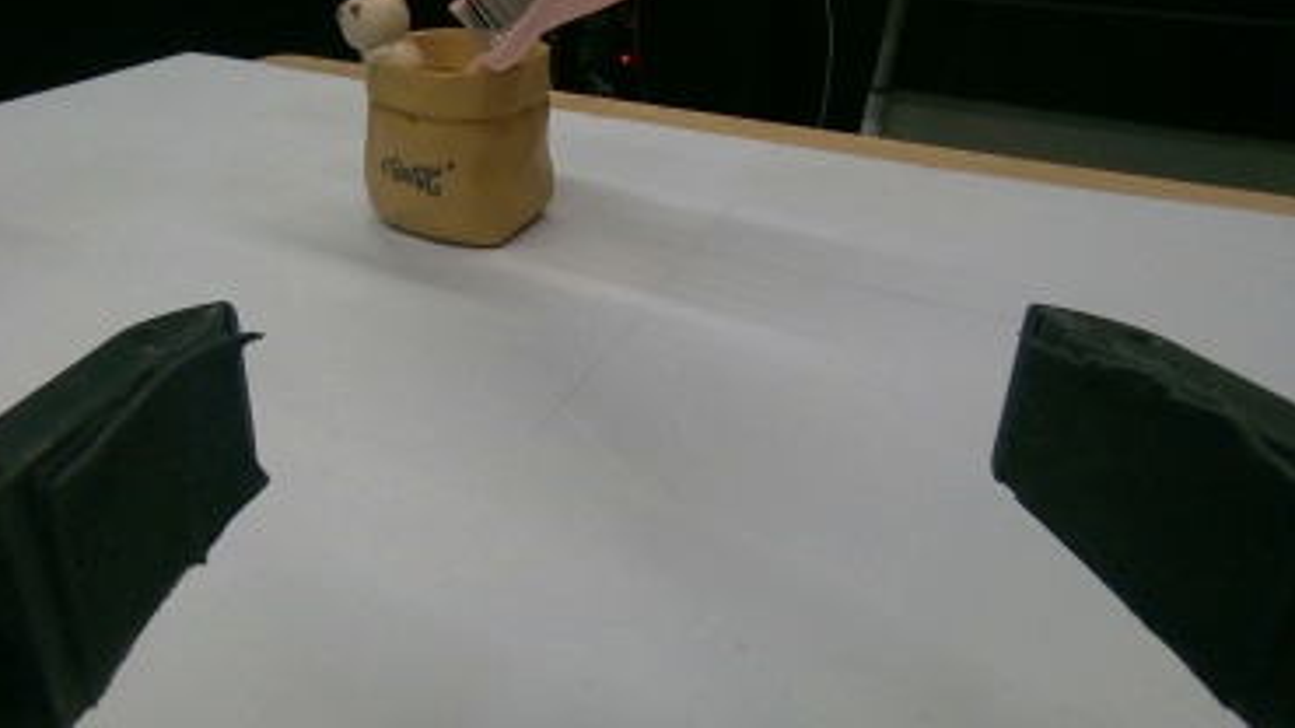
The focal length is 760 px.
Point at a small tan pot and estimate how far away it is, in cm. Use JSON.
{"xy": [460, 176], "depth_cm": 31.3}
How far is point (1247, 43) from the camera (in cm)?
132.4
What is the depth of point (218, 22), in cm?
144.5
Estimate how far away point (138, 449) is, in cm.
6.8
